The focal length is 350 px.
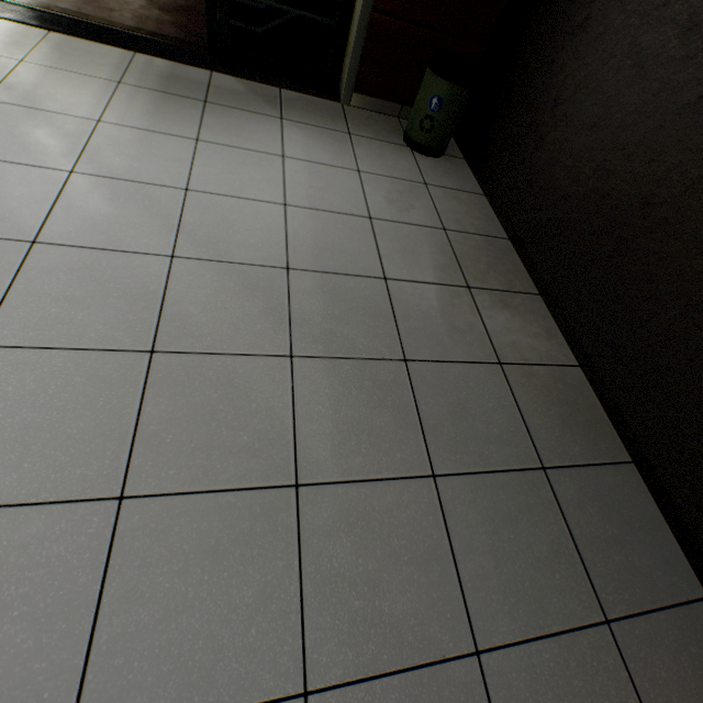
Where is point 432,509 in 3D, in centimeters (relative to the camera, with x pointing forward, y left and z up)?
(122, -28, -55)

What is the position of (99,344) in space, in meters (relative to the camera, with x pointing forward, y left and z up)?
(1.24, 0.89, 0.03)

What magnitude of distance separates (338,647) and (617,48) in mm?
2880

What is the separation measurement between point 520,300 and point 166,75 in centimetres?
278

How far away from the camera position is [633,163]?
67.7 inches

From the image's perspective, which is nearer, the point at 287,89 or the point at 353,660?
the point at 353,660

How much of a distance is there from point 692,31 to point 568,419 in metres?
1.75

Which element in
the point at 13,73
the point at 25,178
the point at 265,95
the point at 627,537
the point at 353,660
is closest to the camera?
the point at 353,660

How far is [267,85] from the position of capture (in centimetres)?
273

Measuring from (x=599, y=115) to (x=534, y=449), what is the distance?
1829 mm

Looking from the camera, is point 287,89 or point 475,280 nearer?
point 475,280

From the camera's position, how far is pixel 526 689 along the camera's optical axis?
3.29 feet

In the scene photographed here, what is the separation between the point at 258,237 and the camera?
1.75 meters

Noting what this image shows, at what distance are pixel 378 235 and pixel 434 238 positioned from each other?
376 mm

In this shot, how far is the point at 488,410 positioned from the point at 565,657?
2.68 ft

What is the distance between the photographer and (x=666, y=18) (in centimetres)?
160

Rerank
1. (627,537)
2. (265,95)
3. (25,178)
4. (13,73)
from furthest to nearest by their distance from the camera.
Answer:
(265,95) → (13,73) → (25,178) → (627,537)

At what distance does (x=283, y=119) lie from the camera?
8.19ft

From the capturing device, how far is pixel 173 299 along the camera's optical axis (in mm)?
1421

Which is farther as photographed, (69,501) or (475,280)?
(475,280)

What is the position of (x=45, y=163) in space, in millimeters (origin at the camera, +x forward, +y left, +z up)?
(1657, 1442, 888)

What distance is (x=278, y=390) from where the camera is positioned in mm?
1318

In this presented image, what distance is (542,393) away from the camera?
1661 millimetres
